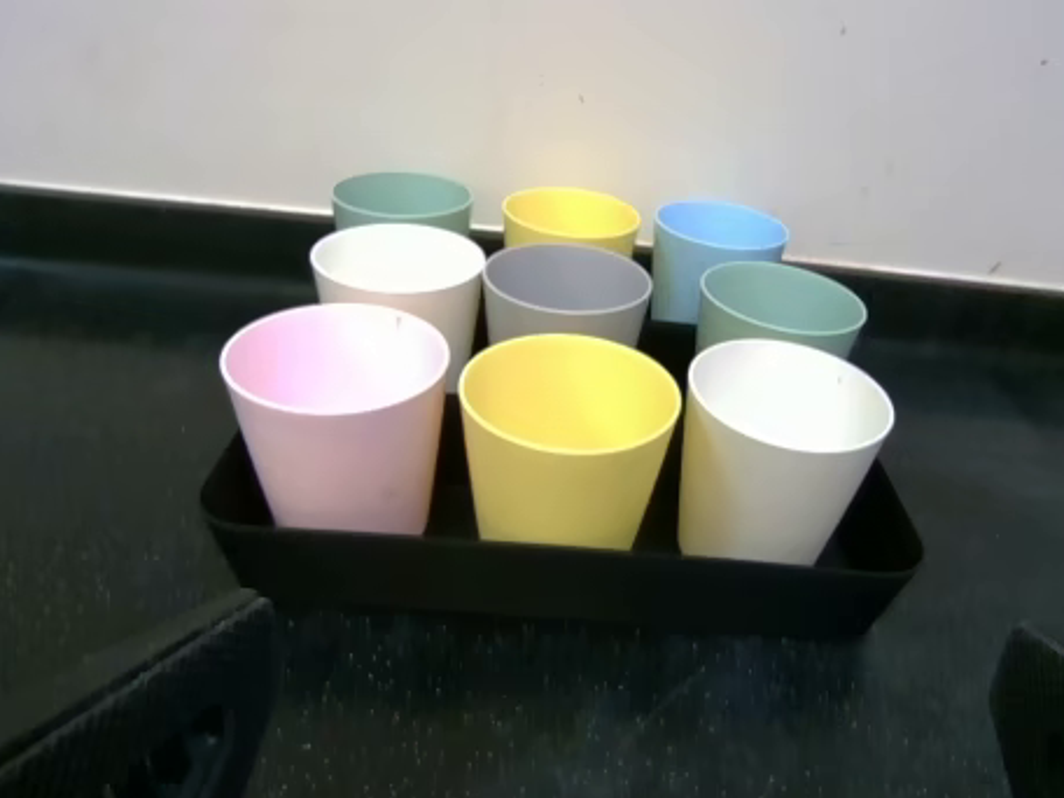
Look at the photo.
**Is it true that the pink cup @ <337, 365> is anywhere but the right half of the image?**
yes

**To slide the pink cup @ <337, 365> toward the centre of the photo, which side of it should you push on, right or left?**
left

